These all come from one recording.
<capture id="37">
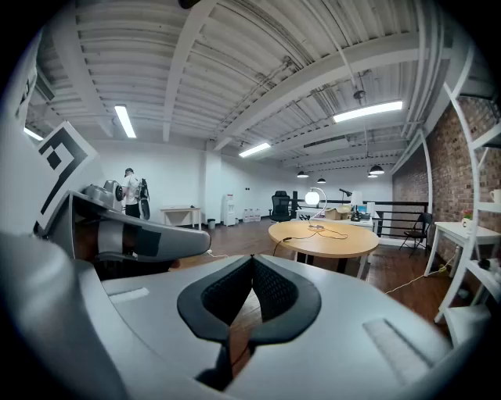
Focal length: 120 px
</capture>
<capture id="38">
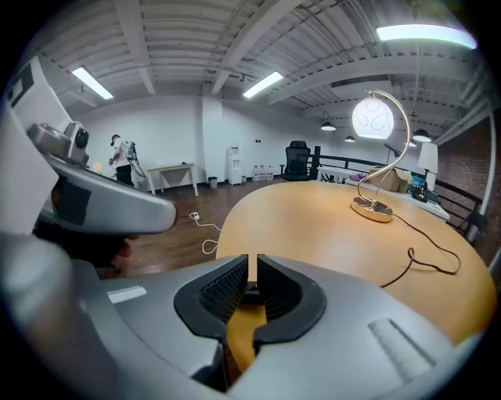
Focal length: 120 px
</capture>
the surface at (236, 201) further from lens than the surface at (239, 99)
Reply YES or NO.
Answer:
NO
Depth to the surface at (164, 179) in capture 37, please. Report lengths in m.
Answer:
3.08 m
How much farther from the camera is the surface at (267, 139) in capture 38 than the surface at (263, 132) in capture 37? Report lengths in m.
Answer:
0.58 m
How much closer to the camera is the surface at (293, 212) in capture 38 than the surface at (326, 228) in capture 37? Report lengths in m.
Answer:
0.72 m
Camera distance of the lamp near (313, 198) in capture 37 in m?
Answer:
1.00 m
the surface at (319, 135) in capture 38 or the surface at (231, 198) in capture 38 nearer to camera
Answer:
The surface at (231, 198) in capture 38
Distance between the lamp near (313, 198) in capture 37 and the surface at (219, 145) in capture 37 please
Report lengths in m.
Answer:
3.34 m
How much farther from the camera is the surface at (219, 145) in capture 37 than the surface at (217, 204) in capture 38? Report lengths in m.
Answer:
1.27 m
